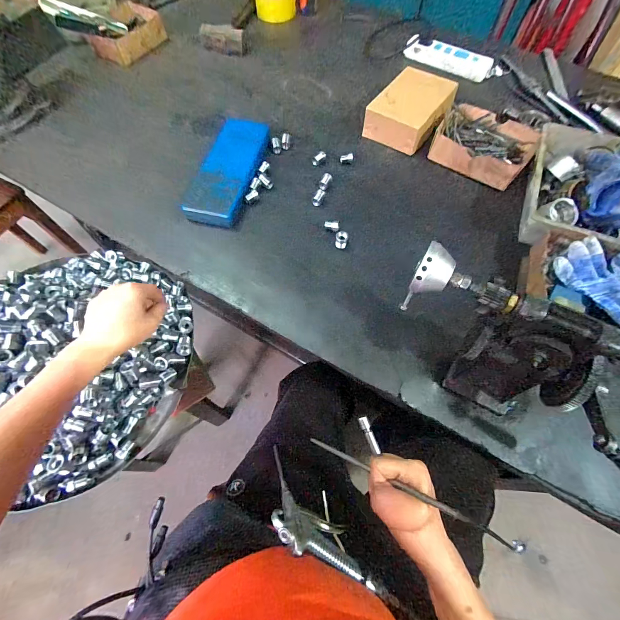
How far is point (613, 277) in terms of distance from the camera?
1.520 feet

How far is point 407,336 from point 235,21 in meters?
0.95

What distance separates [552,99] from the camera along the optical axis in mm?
701

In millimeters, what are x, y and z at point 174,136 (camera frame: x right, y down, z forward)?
(-271, -345, 623)

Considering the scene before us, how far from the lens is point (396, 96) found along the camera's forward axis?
2.037ft

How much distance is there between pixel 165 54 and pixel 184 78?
0.364 feet

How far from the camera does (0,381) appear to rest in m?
0.38

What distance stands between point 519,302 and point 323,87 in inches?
27.43

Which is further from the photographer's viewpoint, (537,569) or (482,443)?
(537,569)

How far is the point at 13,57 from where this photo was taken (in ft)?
2.04

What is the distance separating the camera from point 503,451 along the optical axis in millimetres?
401

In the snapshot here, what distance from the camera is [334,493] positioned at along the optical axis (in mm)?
462

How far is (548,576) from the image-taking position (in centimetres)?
81.3

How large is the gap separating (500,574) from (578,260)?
0.89m

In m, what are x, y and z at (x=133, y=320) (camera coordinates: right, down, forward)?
(-0.204, 0.012, 0.358)

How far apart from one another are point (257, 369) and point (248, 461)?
1.675ft

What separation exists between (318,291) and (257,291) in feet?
0.32

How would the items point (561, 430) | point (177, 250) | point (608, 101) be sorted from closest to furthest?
point (561, 430) < point (177, 250) < point (608, 101)

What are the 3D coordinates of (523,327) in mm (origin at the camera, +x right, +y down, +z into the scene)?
(211, 17, 317)

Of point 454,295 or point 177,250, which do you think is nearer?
point 454,295

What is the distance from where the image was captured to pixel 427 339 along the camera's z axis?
43.7 cm

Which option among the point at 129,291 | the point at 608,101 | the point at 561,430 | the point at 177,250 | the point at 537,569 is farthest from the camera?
the point at 537,569

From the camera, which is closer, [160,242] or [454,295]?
[454,295]
